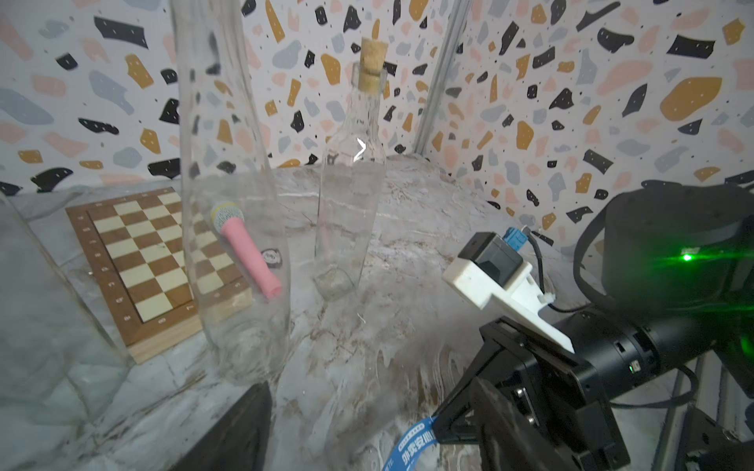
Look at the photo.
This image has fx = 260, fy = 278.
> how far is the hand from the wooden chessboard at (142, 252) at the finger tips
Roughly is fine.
From the fingertips, the distance to the wooden chessboard at (142, 252) comes to 36cm.
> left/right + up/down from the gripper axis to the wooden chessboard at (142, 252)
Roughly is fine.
To center the wooden chessboard at (142, 252) on the tool axis, the gripper moves 28cm to the left and 6cm down.
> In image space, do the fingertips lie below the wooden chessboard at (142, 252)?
Yes.
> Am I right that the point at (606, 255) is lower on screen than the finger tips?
No.
